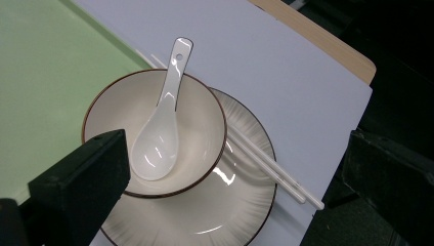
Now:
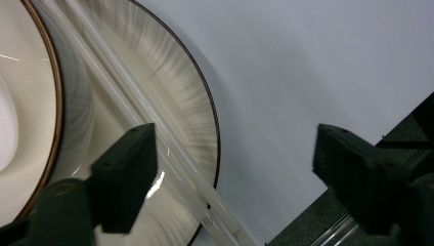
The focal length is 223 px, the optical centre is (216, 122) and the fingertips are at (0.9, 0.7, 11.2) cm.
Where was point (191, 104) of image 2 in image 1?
[251, 129]
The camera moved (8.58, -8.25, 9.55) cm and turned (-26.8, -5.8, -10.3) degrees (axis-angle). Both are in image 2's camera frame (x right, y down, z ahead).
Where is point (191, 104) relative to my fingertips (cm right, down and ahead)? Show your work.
In image 1: (251, 129)
Lens distortion: small
With the camera's turn undone = (251, 129) rotated by (26.8, 5.8, 10.3) degrees = (288, 27)
Shift in x = 288 − 191 = 97 px
Pixels from centre = 288 − 216 = 72 px
Depth = (focal length × move right − pixels from centre × move ahead) ÷ shift = (223 × 8.58 − 72 × 9.55) ÷ 97 = (1913.34 − 687.6) ÷ 97 = 1225.74 ÷ 97 = 12.6 cm
Right of the camera = (x − centre x) × depth ÷ focal length = (191 − 216) × 12.6 ÷ 223 = -1.4 cm
Down from the camera = (y − centre y) × depth ÷ focal length = (104 − 122) × 12.6 ÷ 223 = -1.0 cm
Offset = (right, down, depth) − fingertips = (-1.4, -1.0, 12.6) − (0.9, 0.7, 11.2) = (-2.3, -1.7, 1.4) cm
If I closed now, would that point be between the fingertips? no
